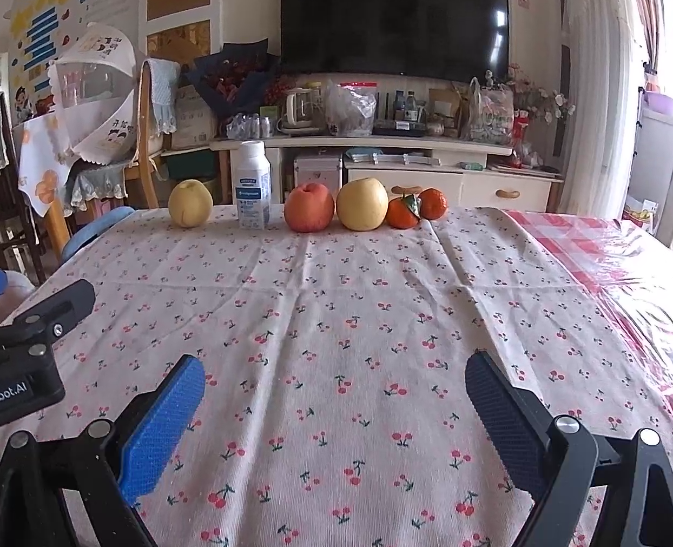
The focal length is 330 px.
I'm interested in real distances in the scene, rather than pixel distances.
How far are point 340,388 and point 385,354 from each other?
0.178ft

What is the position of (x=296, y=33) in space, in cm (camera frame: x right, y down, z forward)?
(-20.5, -120.6, 135.2)

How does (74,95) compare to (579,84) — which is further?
(579,84)

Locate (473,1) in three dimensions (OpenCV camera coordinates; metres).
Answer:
(0.728, -1.439, 1.217)

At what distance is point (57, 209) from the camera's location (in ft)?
3.606

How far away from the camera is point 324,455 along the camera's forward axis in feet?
0.646

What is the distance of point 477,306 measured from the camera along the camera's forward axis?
33.1 cm

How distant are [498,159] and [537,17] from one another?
3.278 feet

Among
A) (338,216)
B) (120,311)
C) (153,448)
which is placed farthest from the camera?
(338,216)

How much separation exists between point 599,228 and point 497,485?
0.636 meters

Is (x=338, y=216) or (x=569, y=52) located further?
(x=569, y=52)

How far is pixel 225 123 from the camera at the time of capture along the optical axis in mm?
1436

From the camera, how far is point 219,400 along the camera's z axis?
9.22 inches

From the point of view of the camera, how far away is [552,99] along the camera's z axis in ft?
4.302

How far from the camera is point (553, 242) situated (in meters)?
0.473

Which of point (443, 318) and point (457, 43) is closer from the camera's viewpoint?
point (443, 318)

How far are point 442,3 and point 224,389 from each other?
1.902 m

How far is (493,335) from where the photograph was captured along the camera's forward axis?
0.957 ft

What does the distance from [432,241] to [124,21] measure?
219.6cm

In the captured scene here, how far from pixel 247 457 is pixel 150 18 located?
2.172 m

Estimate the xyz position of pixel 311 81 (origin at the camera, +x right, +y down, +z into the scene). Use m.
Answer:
(-0.128, -0.986, 1.511)

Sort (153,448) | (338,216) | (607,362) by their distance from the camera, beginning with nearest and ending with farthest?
(153,448), (607,362), (338,216)

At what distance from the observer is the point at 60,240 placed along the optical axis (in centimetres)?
114.7
